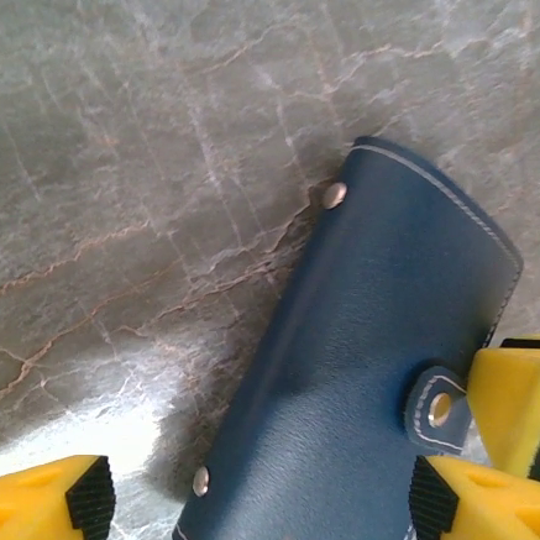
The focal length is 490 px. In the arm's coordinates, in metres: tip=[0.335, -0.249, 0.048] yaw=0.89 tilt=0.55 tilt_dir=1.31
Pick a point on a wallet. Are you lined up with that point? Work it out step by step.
Wallet: at (404, 277)
Where the gripper would land: (209, 422)
Gap right in the image ≈ 0.049 m
Gap up in the image ≈ 0.031 m
Image right, in the arm's axes = (cos(yaw), sin(yaw)) = (cos(0.89), sin(0.89)) = (0.629, 0.777)
Image up, in the arm's axes = (-sin(yaw), cos(yaw)) = (-0.777, 0.629)
Move = gap right · image right + gap up · image up = 0.049 · (0.629, 0.777) + 0.031 · (-0.777, 0.629) = (0.007, 0.058) m
Goal = tip + move = (0.335, -0.249) + (0.007, 0.058) = (0.342, -0.191) m
Distance to move = √(0.007² + 0.058²) = 0.058 m
Lined up (within 0.02 m)? 0.058 ≥ 0.02, so no
